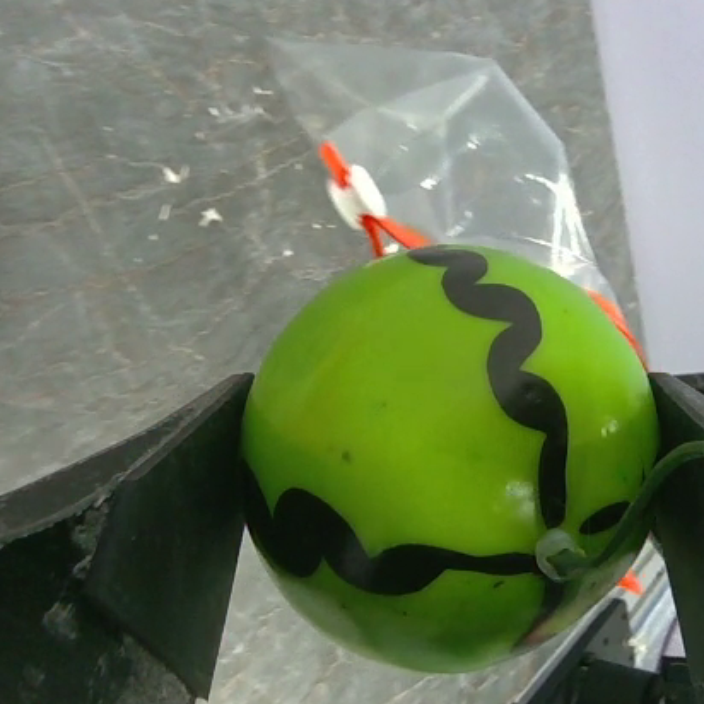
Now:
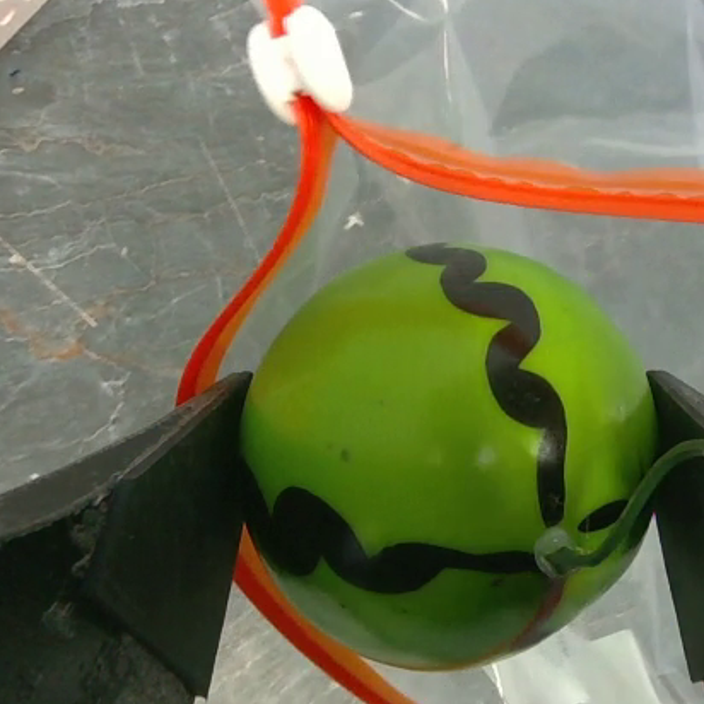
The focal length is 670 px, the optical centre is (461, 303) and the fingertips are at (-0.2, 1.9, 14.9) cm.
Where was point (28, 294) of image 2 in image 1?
out of view
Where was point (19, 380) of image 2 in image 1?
out of view
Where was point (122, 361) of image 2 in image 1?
out of view
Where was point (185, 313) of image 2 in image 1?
[47, 336]
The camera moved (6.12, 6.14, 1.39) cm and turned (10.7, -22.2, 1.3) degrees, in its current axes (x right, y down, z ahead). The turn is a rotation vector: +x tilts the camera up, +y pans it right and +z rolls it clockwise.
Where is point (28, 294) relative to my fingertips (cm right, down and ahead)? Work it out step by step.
Match in image 1: out of view, so can't triangulate
Depth: about 24.2 cm
Right of the camera: about -15.9 cm
Down from the camera: about -0.3 cm
Offset = (right, down, depth) - fingertips = (-15.9, -0.3, 24.2) - (-0.2, 1.9, 14.9) = (-15.7, -2.2, 9.3) cm
Between the fingers? no
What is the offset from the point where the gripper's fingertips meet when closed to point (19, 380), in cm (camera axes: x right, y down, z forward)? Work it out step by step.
Match in image 1: out of view, so can't triangulate
Depth: about 23.4 cm
Right of the camera: about -15.7 cm
Down from the camera: about 2.7 cm
Offset = (right, down, depth) - fingertips = (-15.7, 2.7, 23.4) - (-0.2, 1.9, 14.9) = (-15.5, 0.8, 8.5) cm
Between the fingers? no
